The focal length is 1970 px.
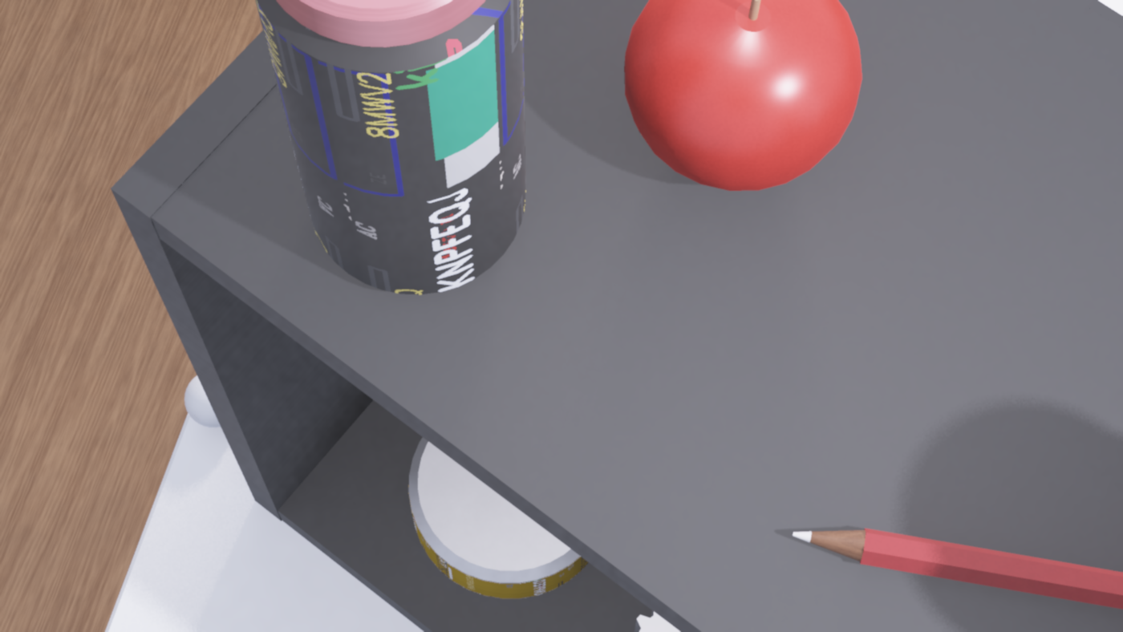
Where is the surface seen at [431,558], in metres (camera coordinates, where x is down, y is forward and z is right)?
(0.102, 0.832, -0.055)

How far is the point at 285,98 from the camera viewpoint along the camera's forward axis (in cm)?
48.1

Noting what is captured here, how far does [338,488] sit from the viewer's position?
0.85 meters

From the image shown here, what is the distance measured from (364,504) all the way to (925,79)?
357 millimetres

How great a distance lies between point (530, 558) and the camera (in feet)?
2.65

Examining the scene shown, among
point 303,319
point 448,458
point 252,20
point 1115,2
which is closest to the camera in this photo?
point 303,319

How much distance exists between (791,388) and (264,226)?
0.16 metres

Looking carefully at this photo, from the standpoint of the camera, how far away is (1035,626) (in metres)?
0.53

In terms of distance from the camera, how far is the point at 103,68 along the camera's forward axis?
1.91 meters

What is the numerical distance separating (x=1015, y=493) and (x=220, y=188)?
24.3cm

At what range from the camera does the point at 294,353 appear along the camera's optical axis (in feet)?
2.45

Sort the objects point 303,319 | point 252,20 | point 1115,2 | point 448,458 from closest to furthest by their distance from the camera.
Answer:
point 303,319 < point 448,458 < point 1115,2 < point 252,20

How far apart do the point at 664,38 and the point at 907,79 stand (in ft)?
0.31

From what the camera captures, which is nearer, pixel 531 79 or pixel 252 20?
pixel 531 79

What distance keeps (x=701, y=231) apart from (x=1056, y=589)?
0.464 feet

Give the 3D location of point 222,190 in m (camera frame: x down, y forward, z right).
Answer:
(-0.037, 0.577, -0.099)

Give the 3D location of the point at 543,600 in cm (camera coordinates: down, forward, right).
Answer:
(12.0, 83.6, -0.8)

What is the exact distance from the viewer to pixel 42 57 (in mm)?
1915

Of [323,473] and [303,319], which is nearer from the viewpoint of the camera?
[303,319]

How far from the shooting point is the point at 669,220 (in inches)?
22.61

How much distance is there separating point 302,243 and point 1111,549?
24.2 cm

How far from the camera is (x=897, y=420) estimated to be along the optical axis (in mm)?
552

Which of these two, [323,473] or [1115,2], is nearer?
[323,473]
